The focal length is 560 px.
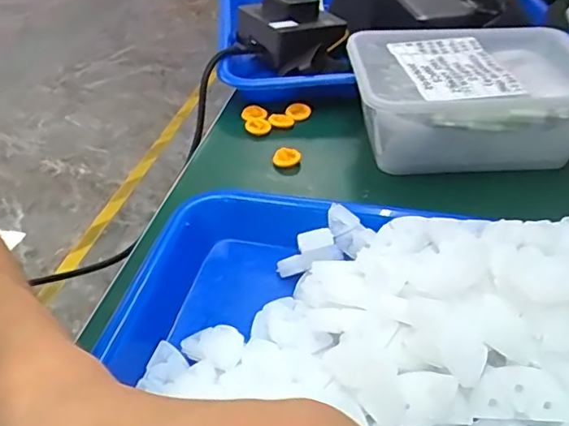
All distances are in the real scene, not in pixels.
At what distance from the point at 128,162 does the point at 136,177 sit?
8.3cm

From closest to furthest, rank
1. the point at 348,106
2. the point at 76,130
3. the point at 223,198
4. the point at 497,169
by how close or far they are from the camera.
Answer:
the point at 223,198
the point at 497,169
the point at 348,106
the point at 76,130

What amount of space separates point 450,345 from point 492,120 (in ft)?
0.630

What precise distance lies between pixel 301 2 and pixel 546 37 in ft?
0.698

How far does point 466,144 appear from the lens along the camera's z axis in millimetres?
372

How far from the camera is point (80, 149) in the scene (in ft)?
5.475

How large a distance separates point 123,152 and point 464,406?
1.524m

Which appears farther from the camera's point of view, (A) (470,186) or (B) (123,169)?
(B) (123,169)

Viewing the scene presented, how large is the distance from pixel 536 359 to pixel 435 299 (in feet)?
0.145

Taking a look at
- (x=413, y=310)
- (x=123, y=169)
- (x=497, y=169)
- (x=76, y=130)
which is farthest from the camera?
(x=76, y=130)

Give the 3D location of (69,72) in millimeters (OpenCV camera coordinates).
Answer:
(-722, -473, 1930)

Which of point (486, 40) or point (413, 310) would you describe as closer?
point (413, 310)

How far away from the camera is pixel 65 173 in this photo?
5.108ft

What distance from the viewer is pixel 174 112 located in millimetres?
1778

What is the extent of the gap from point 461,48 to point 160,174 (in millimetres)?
1222

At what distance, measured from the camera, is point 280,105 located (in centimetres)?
46.8

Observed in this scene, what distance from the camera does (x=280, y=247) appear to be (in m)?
0.329

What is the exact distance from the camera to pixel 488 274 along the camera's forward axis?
232 millimetres

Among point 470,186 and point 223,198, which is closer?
point 223,198

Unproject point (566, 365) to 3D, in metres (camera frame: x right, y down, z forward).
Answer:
(0.109, 0.059, 0.212)

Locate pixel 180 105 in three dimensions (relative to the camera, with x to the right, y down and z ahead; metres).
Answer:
(-0.331, -0.341, 1.804)

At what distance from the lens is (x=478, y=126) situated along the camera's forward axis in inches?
14.17

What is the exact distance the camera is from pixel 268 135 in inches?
16.86
